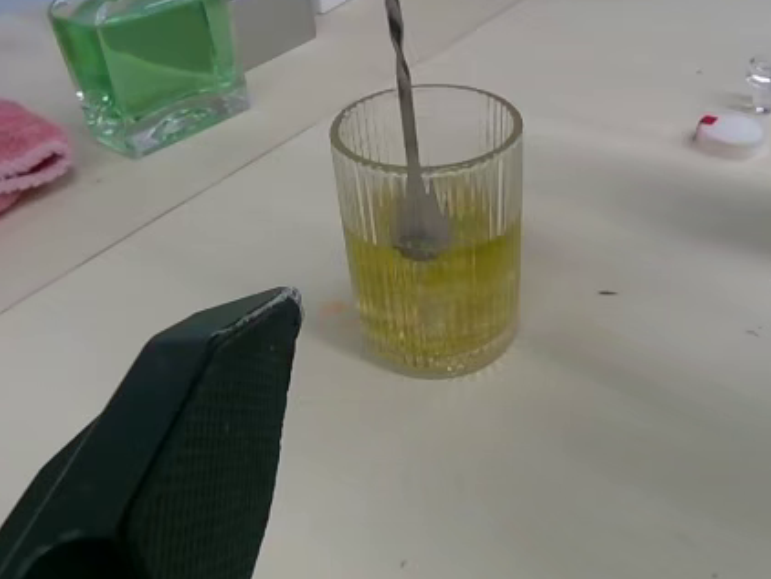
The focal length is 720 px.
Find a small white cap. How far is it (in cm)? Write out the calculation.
Location: (735, 136)
Opposite edges: (699, 127), (763, 143)
Span in pixels = √((763 − 699)² + (143 − 127)²) = 66 px
Real span ≈ 3.7 cm
Distance = focal length × real span / span in pixels = 720 × 3.7 / 66 = 40.4 cm
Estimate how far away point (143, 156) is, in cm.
43.1
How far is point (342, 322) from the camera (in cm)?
30.6
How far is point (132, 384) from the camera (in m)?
0.07
